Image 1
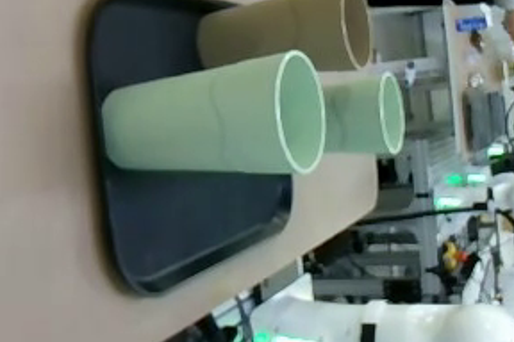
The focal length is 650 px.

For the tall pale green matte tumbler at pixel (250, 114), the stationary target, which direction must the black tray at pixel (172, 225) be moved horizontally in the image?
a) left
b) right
b)
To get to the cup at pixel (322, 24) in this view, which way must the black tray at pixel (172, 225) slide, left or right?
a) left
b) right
b)
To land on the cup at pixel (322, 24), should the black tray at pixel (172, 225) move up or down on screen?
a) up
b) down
a)
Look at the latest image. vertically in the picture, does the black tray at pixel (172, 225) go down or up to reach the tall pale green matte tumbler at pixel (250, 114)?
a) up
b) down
a)
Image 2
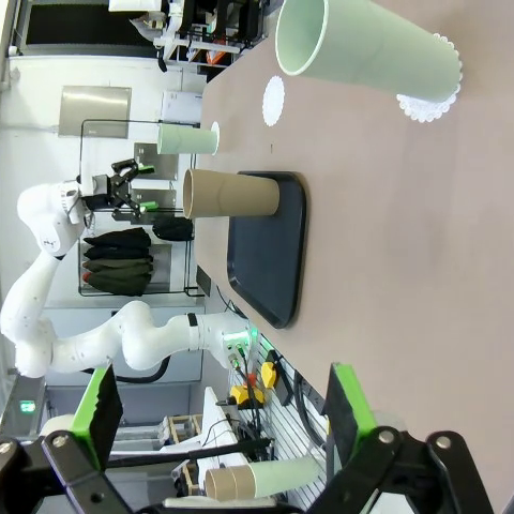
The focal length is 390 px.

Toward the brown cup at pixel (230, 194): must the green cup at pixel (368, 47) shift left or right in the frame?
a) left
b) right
a)
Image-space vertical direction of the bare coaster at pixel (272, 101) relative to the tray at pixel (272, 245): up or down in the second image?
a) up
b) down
a)
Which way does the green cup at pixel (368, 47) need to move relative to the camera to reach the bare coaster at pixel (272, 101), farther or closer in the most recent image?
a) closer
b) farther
b)
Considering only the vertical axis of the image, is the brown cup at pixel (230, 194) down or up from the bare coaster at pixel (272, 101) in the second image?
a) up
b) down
b)
